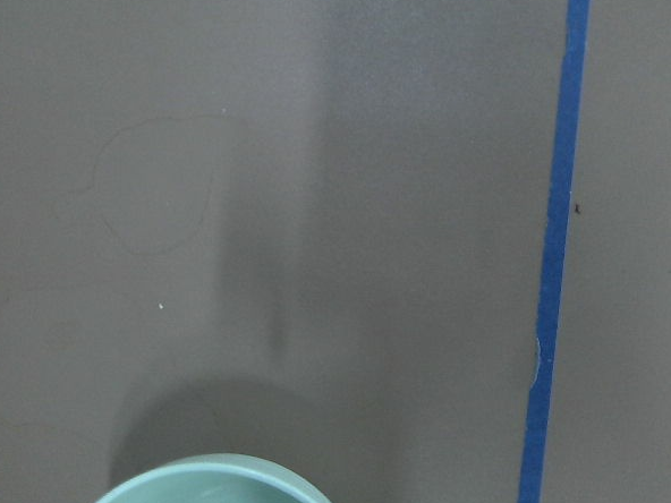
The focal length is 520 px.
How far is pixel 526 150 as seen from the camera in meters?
0.252

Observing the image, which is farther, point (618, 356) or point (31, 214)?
point (31, 214)

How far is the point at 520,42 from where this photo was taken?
253mm

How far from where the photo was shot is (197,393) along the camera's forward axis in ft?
0.856

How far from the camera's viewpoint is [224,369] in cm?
26.0

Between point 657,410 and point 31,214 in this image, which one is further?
point 31,214

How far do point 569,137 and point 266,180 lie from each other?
0.147 m

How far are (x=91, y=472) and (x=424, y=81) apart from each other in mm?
258

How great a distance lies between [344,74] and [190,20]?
8.3cm

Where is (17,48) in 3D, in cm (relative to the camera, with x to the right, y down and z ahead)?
(-16.5, -10.6, 26.9)

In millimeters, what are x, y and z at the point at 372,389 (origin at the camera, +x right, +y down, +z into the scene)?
(18, 67, 255)

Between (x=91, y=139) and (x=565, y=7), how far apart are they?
0.243 metres

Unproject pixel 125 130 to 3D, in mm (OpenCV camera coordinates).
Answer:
(-107, -62, 265)

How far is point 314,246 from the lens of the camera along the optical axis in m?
0.258

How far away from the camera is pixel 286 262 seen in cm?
25.9

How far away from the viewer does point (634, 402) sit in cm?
24.7

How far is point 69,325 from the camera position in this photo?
0.873 ft

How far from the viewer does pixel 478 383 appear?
0.826 ft

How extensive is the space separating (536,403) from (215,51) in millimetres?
234

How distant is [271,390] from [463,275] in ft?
0.359
